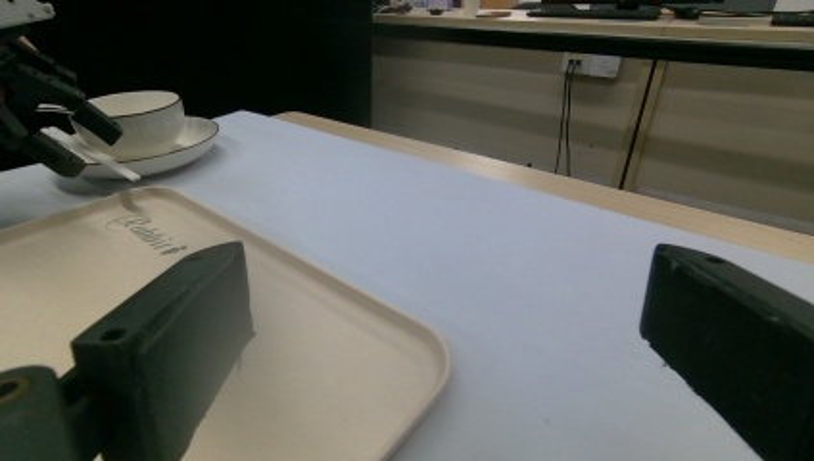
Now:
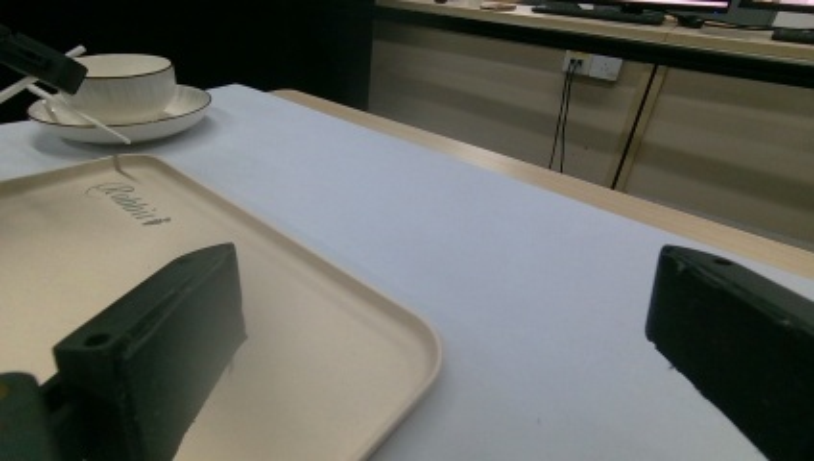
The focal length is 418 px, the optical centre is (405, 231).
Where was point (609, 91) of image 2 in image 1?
[610, 88]
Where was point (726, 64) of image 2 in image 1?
[726, 53]
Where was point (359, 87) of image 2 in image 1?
[362, 104]
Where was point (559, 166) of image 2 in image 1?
[566, 166]
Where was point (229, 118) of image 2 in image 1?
[237, 144]
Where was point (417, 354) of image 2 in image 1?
[427, 363]
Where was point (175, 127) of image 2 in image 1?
[186, 158]
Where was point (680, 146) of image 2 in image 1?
[687, 138]
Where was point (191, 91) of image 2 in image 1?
[199, 121]
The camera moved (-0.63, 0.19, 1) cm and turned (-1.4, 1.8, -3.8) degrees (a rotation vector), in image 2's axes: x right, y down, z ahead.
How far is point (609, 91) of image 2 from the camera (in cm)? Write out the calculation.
In image 1: (610, 88)
Lens distortion: small
With the camera's turn undone = (610, 88) rotated by (1.4, -1.8, 3.8) degrees = (605, 92)
Parallax in x = 605 - 609 = -4 px, too small to triangulate
Estimated depth ~ 132.0 cm
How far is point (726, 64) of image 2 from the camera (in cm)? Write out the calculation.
In image 1: (726, 53)
Lens distortion: small
With the camera's turn undone = (726, 53) rotated by (1.4, -1.8, 3.8) degrees = (720, 66)
Parallax in x = 720 - 726 = -6 px, too small to triangulate
Estimated depth ~ 95.5 cm
